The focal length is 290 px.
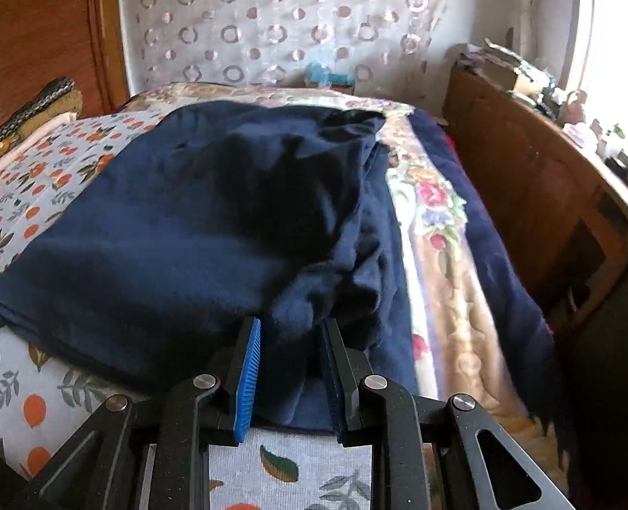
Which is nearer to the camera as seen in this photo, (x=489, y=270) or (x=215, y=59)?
(x=489, y=270)

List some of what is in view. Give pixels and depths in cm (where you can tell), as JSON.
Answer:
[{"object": "floral quilt", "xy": [439, 232], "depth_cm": 67.0}, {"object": "wooden cabinet", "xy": [543, 193], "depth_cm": 99.9}, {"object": "navy garment", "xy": [195, 232]}]

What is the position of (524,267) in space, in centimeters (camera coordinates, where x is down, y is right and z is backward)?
(5.3, 97.1, -113.6)

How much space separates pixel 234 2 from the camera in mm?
1388

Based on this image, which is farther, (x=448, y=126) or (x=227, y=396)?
(x=448, y=126)

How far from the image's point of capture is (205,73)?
5.801 ft

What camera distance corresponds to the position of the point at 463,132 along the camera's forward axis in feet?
5.390

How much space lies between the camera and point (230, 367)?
0.080 metres

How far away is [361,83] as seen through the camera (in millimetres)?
1815

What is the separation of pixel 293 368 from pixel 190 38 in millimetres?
2270

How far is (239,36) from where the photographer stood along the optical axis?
5.170 ft

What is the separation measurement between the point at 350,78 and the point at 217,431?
6.772ft

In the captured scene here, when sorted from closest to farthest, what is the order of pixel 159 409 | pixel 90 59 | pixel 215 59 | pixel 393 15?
pixel 159 409, pixel 90 59, pixel 393 15, pixel 215 59

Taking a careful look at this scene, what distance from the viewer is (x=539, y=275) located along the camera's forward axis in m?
1.029

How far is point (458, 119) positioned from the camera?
5.554 feet

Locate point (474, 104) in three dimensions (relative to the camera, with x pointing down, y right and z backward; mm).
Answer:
(-902, 994, -1473)

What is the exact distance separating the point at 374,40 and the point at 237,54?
3.050 feet

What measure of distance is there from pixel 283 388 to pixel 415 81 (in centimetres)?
220.9
